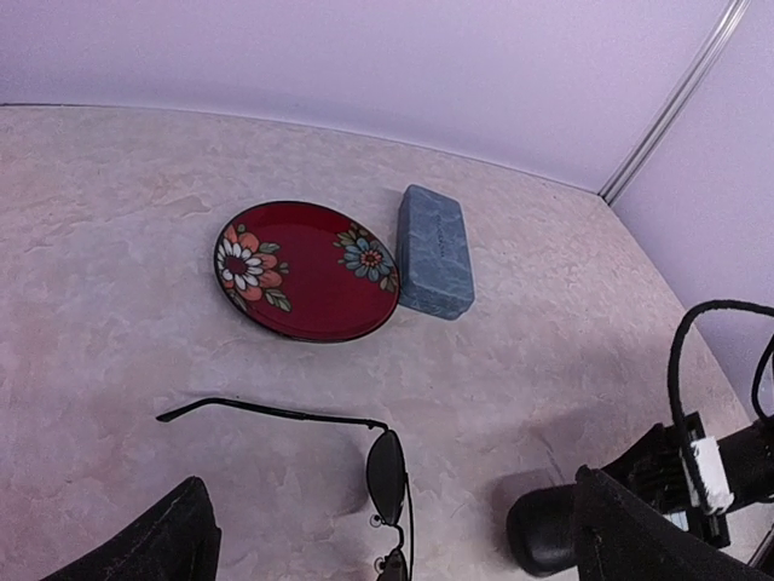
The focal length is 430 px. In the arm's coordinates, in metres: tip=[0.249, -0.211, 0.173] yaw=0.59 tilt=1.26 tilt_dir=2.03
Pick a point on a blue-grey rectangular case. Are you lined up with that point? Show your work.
Blue-grey rectangular case: pixel (434, 249)
Where the gripper would land if it went straight down: (283, 571)
Error right in the image ≈ 0.099 m
Error up in the image ≈ 0.278 m
Image right, in the arm's axes = (cos(yaw), sin(yaw)) = (cos(0.59), sin(0.59)) = (0.831, 0.556)
Image up, in the arm's axes = (-sin(yaw), cos(yaw)) = (-0.556, 0.831)
Move = error right · image right + error up · image up = 0.099 · (0.831, 0.556) + 0.278 · (-0.556, 0.831) = (-0.072, 0.286) m
New position = tip + move = (0.249, -0.211) + (-0.072, 0.286) = (0.177, 0.075) m
Length of the move = √((-0.072)² + 0.286²) = 0.295 m
Lined up (within 0.02 m)? 0.295 ≥ 0.02, so no
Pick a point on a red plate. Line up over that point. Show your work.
Red plate: pixel (302, 270)
Where the gripper would land if it went straight down: (283, 571)
Error right in the image ≈ -0.015 m (as if seen from straight overhead; perspective puts the point's pixel right of the landing spot)
Error up in the image ≈ 0.235 m
Image right, in the arm's axes = (cos(yaw), sin(yaw)) = (cos(0.59), sin(0.59)) = (0.831, 0.556)
Image up, in the arm's axes = (-sin(yaw), cos(yaw)) = (-0.556, 0.831)
Move = error right · image right + error up · image up = -0.015 · (0.831, 0.556) + 0.235 · (-0.556, 0.831) = (-0.143, 0.187) m
New position = tip + move = (0.249, -0.211) + (-0.143, 0.187) = (0.106, -0.024) m
Length of the move = √((-0.143)² + 0.187²) = 0.235 m
Lined up before the move (within 0.02 m)? 0.235 ≥ 0.02, so no
